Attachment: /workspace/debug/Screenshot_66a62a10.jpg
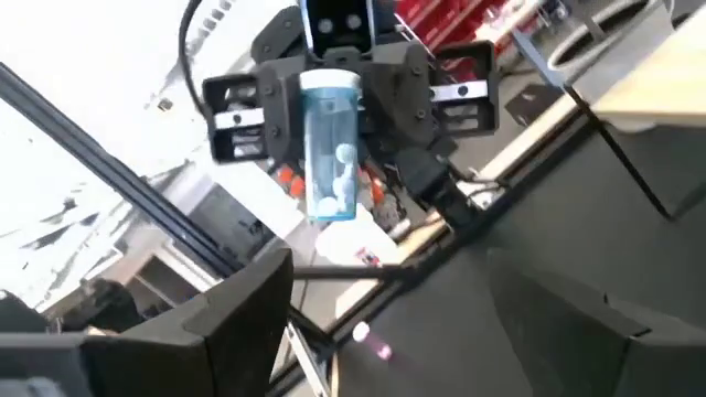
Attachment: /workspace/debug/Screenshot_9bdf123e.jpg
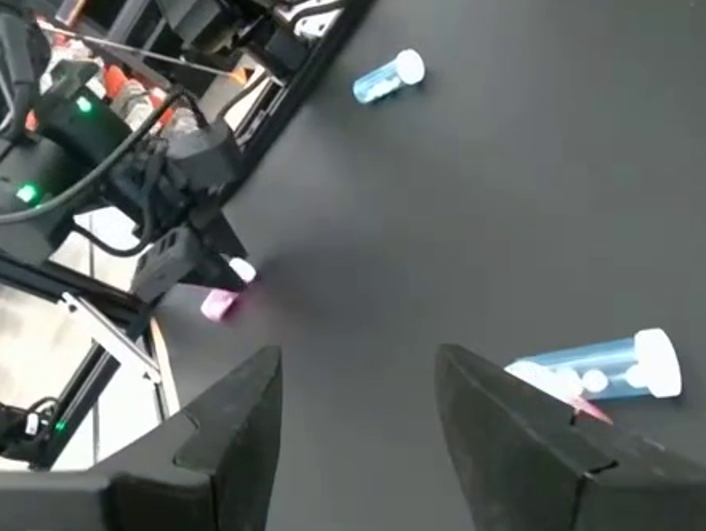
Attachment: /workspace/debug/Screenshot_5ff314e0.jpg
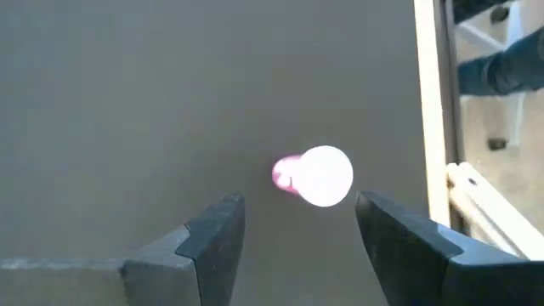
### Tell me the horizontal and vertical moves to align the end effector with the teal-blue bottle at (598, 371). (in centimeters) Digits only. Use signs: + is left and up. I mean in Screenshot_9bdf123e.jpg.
[-11.2, -5.9]

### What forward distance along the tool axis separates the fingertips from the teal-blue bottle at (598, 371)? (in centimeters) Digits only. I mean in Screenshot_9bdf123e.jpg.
9.4

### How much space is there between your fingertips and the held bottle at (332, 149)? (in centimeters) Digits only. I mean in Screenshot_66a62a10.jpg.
6.1

